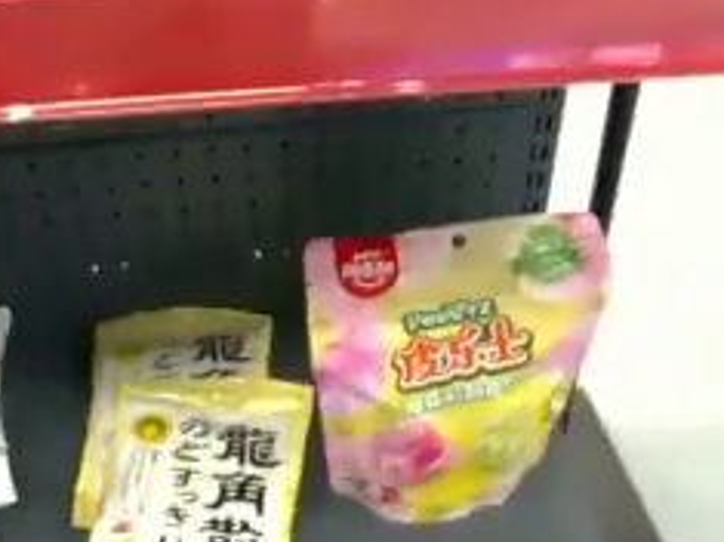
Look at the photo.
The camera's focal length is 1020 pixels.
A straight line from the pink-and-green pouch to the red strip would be 31.5 centimetres long.
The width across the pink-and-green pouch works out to 15.8 centimetres.
